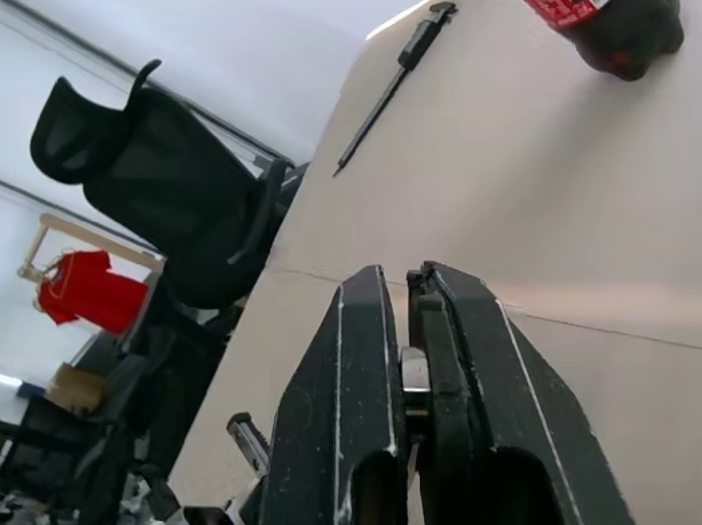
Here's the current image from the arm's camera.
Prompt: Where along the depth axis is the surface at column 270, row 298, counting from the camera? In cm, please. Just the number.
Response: 67.4

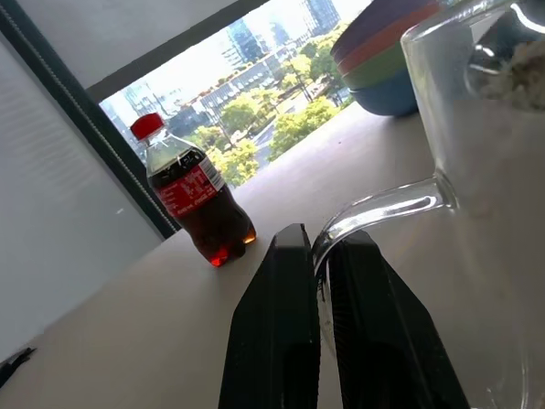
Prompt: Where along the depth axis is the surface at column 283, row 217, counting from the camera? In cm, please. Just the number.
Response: 37.5

